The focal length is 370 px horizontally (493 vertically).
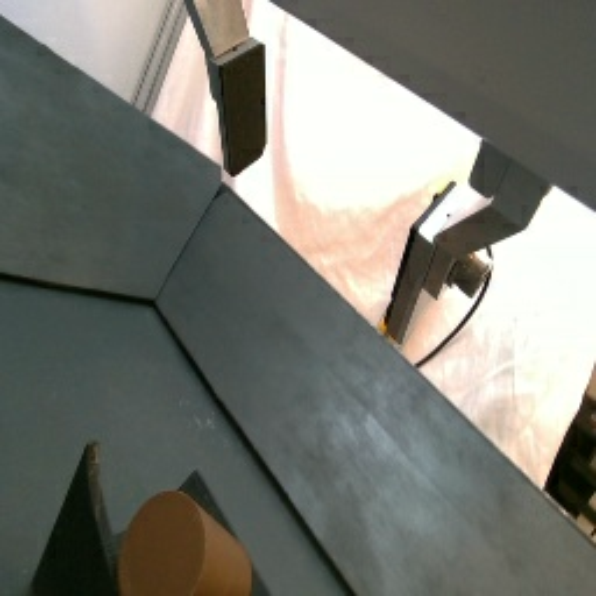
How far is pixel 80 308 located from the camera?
1.340ft

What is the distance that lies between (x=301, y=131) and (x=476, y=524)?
0.536 m

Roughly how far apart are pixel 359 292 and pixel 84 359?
1.330 feet

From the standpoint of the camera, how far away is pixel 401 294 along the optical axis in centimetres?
11.7

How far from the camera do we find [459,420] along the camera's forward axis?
1.376ft

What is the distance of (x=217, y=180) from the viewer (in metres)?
0.648

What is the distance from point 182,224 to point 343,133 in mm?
296

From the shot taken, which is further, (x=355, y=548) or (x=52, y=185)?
(x=52, y=185)

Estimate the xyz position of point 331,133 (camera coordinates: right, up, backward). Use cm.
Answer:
(7.2, 22.1, -64.2)

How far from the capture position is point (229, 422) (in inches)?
16.77

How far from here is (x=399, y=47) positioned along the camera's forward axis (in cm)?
7.2

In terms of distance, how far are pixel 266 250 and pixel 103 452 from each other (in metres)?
0.330

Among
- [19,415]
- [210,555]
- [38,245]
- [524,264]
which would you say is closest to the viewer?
[210,555]

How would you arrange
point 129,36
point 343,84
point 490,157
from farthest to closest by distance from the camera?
point 129,36 > point 343,84 > point 490,157

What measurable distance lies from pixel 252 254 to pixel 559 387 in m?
0.408

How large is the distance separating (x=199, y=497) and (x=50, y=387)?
0.487 feet

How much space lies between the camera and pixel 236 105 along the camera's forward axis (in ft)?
0.469

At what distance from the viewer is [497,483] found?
38.2 cm

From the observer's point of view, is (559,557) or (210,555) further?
(559,557)

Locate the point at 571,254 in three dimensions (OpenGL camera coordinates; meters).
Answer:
(0.337, 0.041, -0.433)

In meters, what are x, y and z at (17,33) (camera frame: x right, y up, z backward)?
(-0.294, 0.215, -0.389)

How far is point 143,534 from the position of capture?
16.4cm
